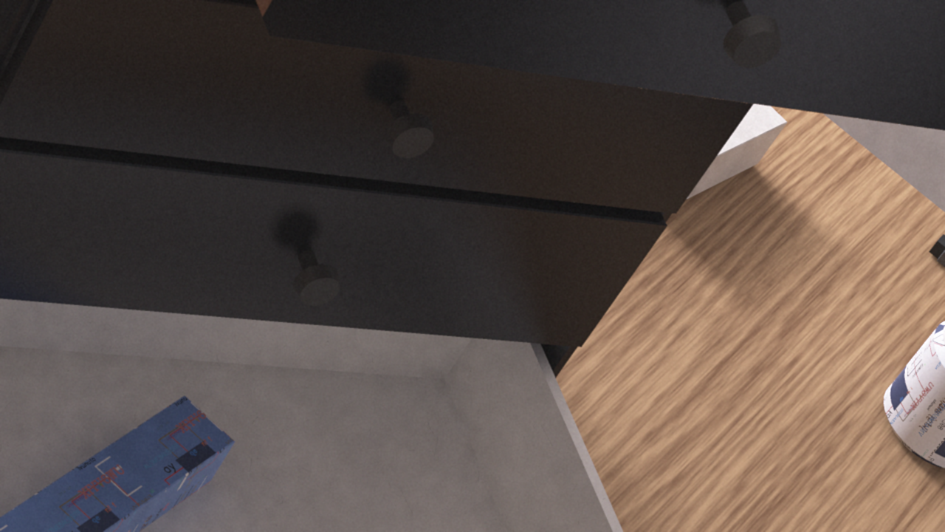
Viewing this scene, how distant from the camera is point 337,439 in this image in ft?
6.48

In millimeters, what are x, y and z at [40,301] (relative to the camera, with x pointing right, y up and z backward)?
(-244, -20, -1751)

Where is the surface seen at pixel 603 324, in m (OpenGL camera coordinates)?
(0.093, -0.042, -2.206)

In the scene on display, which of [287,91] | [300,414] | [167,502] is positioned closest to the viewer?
[287,91]

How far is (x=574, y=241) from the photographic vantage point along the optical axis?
1.87 meters

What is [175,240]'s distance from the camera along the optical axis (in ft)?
5.74

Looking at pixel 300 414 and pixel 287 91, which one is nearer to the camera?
pixel 287 91

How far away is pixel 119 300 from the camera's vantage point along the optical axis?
177.3cm

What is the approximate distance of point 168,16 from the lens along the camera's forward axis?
161.4 centimetres

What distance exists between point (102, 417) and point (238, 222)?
0.20 metres

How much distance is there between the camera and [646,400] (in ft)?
7.11

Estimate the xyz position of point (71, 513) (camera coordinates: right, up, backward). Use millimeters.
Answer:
(-228, -141, -1765)

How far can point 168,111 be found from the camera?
5.472ft

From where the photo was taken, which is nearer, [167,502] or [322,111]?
[322,111]

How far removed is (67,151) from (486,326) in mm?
339

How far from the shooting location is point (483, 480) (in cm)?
201.3

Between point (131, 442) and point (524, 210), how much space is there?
0.884 feet

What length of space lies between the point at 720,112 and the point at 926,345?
49.4 cm

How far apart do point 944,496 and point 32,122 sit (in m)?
0.87

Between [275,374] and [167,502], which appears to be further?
[275,374]

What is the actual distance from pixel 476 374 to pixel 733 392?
26.2 centimetres

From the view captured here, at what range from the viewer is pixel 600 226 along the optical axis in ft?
6.13

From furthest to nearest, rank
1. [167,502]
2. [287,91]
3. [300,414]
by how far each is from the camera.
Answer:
[300,414] → [167,502] → [287,91]
